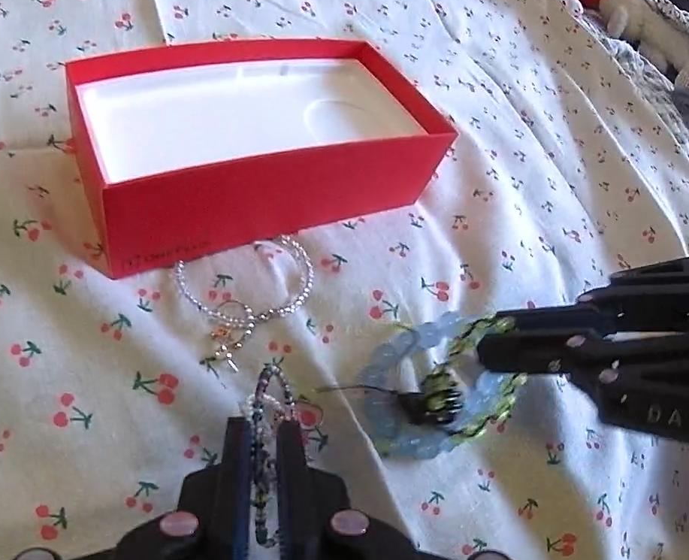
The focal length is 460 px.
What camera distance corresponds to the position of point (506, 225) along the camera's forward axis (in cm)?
28.2

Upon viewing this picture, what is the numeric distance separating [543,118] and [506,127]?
2.63 inches

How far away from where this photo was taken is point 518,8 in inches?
19.88

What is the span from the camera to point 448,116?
1.077ft

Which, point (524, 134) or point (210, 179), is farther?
point (524, 134)

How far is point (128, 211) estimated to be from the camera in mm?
156

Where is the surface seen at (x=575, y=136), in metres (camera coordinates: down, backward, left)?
(-0.147, -0.414, -0.240)

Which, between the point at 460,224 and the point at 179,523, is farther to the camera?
the point at 460,224

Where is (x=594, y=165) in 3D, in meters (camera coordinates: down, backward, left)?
(-0.113, -0.395, -0.247)

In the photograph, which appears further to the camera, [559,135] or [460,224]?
[559,135]

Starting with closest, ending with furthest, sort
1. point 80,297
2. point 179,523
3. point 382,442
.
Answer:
point 179,523, point 80,297, point 382,442

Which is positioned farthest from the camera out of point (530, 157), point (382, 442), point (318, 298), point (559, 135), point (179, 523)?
point (559, 135)

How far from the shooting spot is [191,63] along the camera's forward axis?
21.3 centimetres

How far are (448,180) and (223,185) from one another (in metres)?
0.169

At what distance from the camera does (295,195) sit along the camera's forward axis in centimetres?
20.5

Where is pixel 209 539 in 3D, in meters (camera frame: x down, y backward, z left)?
(0.046, -0.070, 0.023)

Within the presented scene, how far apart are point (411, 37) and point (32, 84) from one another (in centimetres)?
31.6

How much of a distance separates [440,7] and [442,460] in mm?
432

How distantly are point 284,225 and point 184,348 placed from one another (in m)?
0.077

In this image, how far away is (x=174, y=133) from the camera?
19.3 centimetres

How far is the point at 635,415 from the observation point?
4.70 inches

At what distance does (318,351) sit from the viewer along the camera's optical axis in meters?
0.197
